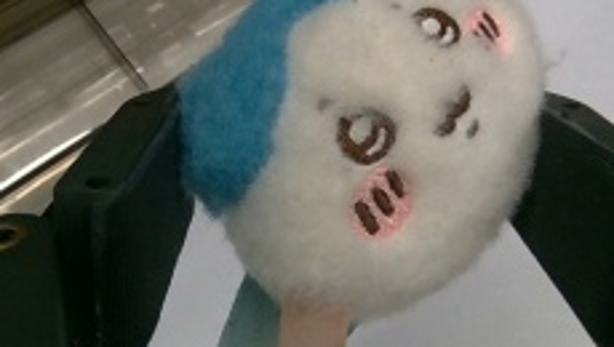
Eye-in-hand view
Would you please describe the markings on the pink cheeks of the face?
Short, dark brown stitched lines
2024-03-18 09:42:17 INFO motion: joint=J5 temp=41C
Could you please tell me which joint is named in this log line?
The joint named in the log line is J5.
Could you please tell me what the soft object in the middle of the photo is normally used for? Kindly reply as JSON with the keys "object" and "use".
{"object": "plush toy", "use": "playing, cuddling or decoration"}
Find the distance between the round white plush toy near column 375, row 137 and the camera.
Around 7.1 centimeters
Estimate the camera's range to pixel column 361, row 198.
Around 7.1 centimeters
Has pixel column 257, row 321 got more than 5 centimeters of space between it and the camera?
Yes
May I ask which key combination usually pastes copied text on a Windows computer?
Ctrl + V
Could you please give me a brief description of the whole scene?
A fuzzy white and blue plush face with brown embroidered features and pink cheeks fills the middle of the view, tilted to one side. Black gripper parts are visible on both sides of it. Behind it are a plain pale surface and, at the upper left, a shiny brownish-grey area.
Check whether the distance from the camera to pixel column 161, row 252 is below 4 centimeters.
No
